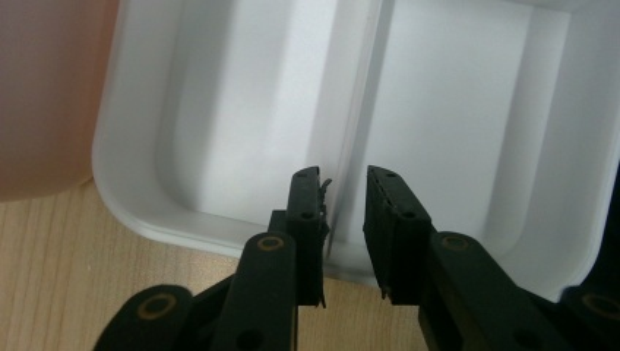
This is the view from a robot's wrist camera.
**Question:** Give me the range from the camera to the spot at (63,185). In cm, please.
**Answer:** Roughly 11.7 cm.

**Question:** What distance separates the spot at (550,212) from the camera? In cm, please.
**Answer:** Roughly 11.9 cm.

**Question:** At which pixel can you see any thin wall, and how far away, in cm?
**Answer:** (357,110), 12.4 cm

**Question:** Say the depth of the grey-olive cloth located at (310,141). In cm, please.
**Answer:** Not found.

